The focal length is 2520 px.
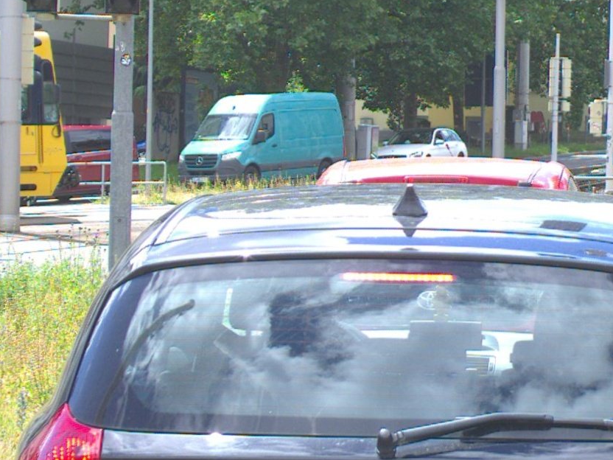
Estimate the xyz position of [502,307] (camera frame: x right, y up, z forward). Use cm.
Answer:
(36, -14, 463)

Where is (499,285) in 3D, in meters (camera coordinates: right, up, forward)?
(0.35, -0.10, 4.61)

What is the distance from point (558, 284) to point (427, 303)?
0.24 metres

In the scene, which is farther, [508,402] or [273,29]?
[273,29]

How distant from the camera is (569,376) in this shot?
5.09 m

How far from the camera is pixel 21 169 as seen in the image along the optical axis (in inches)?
1808

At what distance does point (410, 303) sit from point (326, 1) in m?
67.1

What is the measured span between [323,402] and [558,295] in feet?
1.85

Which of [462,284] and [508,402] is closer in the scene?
[462,284]

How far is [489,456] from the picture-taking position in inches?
173

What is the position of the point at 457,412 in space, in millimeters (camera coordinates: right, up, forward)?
(292, -349, 4864)

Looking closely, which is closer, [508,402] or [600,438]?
[600,438]

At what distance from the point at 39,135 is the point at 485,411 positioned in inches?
1412

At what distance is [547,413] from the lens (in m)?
5.03

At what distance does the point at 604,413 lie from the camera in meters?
5.00

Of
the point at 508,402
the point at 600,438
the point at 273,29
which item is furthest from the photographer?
the point at 273,29

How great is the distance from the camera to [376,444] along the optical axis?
4.32m

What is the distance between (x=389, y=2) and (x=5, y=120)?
28.0m

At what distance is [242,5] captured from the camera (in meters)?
72.3

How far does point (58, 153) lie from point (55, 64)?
5673 mm

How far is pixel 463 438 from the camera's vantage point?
455cm

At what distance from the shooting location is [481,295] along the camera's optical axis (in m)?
4.63

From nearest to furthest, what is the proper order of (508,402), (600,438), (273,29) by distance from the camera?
(600,438) < (508,402) < (273,29)
